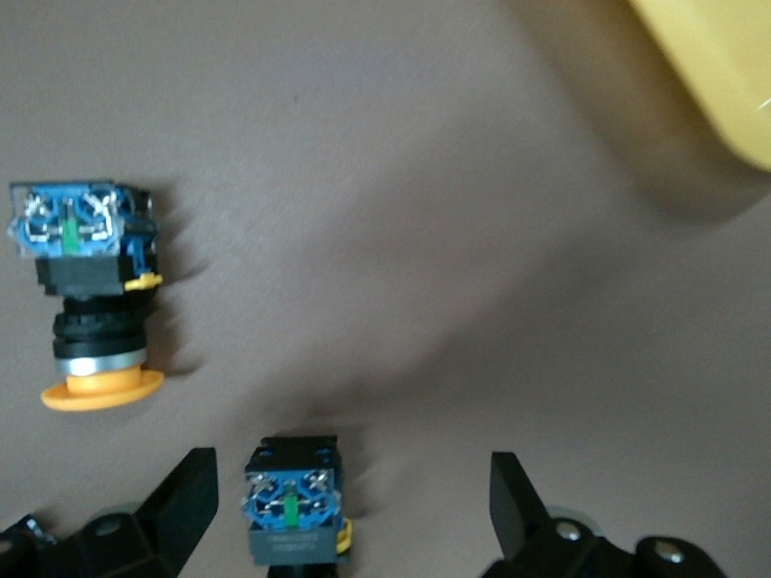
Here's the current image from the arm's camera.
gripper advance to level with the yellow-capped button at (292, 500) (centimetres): 0.7
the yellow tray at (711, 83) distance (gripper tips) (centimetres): 17.4
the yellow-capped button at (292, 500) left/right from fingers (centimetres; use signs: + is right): -2.5
